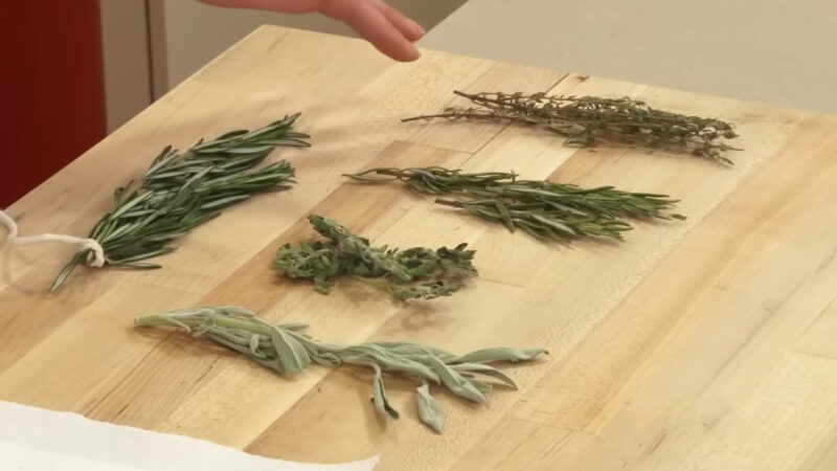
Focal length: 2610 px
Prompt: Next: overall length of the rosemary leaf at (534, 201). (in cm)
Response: 17 cm

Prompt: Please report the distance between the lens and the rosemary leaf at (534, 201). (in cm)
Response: 132 cm

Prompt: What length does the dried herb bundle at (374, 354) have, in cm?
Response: 17 cm

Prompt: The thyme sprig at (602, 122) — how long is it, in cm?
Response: 18 cm

